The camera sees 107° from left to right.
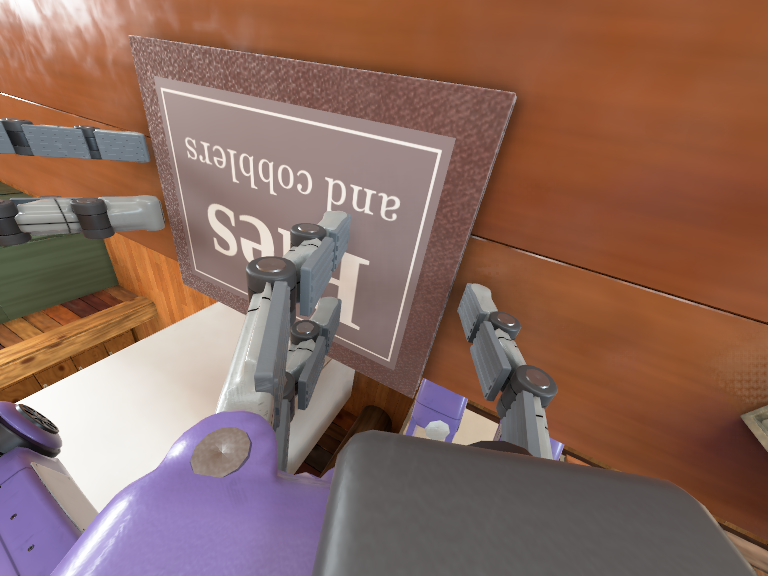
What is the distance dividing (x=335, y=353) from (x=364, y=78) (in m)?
0.190

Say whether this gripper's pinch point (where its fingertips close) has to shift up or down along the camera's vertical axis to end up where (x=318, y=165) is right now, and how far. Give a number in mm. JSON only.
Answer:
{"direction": "up", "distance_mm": 83}

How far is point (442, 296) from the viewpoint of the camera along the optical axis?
0.176 metres

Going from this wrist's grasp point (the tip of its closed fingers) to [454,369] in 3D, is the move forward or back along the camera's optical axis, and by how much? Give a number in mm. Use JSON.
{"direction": "forward", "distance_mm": 56}

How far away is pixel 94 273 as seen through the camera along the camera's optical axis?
2366 mm

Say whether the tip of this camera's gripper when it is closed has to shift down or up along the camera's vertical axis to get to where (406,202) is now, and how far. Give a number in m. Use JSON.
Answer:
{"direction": "up", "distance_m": 0.056}

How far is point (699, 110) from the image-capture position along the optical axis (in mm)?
110

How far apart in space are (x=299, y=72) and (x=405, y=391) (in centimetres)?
21.9

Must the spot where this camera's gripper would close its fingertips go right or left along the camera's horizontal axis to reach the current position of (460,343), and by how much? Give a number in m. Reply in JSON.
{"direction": "right", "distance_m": 0.043}

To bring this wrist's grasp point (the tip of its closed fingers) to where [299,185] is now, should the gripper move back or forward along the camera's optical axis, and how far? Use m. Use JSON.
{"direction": "forward", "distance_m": 0.033}

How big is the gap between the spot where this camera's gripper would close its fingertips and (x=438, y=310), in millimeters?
37

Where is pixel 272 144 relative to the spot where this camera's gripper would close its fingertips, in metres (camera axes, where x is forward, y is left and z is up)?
(0.029, 0.081, 0.100)

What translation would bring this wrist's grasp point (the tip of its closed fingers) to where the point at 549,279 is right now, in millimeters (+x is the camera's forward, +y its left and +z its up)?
(3, -81, 13)

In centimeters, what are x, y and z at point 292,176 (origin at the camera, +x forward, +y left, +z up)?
(18.6, 5.9, 7.2)

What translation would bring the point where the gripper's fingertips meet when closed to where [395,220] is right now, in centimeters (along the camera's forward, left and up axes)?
(1.4, 0.3, 4.8)

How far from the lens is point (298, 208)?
0.637 ft

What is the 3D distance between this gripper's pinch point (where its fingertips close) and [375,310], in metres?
0.052

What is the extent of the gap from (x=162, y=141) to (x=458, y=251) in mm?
244

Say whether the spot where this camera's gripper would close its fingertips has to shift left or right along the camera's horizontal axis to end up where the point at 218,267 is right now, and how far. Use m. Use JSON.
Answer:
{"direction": "left", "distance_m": 0.160}

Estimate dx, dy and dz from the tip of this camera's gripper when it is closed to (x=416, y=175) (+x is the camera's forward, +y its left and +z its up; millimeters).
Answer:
(-1, -7, 68)
